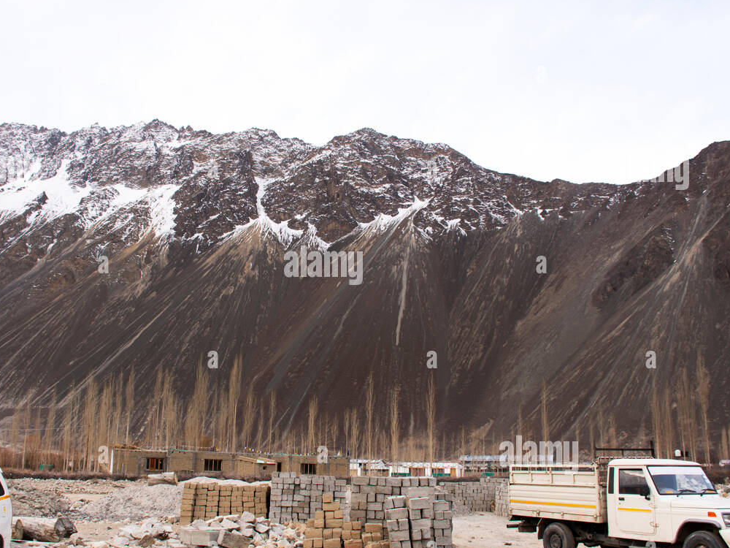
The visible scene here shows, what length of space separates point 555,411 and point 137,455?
46716 millimetres

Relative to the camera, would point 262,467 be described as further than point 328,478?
Yes

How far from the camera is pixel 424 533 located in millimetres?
14267

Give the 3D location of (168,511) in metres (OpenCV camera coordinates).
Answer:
(-9.48, 11.48, 30.42)

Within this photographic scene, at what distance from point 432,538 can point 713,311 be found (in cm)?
7688

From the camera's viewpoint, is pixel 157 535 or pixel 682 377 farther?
pixel 682 377

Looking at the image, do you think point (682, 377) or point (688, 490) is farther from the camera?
point (682, 377)

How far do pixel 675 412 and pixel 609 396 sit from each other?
261 inches

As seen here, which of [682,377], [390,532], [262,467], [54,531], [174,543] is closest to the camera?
[174,543]

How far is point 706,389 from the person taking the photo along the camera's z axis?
71.6 metres

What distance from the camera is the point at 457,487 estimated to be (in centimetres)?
3734

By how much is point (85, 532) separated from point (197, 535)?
40.8 ft

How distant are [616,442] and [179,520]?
5724cm

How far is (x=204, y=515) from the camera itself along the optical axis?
21.6 meters

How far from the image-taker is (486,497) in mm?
36768

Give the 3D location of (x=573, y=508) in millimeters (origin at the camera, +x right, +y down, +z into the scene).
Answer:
(4894, 5522, 15449)

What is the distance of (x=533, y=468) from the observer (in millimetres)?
17496

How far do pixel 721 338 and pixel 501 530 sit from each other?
63.2 meters

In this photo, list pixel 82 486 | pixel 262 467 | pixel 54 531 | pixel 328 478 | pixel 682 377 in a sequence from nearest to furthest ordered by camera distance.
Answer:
pixel 54 531, pixel 328 478, pixel 82 486, pixel 262 467, pixel 682 377

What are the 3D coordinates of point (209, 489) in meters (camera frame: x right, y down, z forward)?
(-5.41, 7.46, 21.95)

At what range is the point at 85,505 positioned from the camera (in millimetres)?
30099

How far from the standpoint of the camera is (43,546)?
48.3ft

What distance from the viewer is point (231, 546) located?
1058 cm
